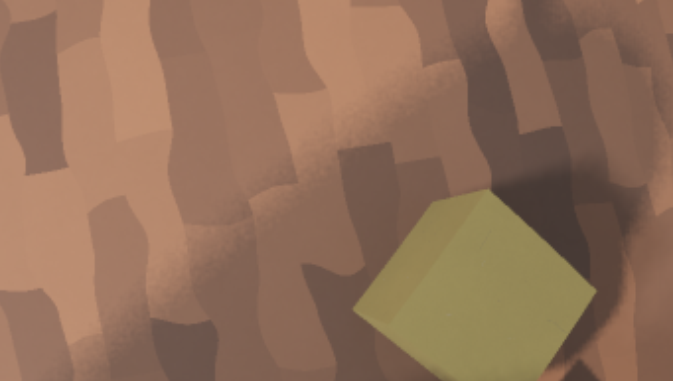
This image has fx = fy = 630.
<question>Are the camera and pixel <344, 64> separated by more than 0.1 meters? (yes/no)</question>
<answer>Yes</answer>
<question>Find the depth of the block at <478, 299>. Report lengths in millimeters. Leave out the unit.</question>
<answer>178</answer>
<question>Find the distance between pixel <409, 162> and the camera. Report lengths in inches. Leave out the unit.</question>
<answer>9.1</answer>
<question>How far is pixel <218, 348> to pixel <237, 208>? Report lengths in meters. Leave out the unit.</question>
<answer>0.050</answer>
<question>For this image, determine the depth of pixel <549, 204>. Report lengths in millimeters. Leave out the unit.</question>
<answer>240</answer>
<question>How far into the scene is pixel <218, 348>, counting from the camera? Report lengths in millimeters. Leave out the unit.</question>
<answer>211</answer>
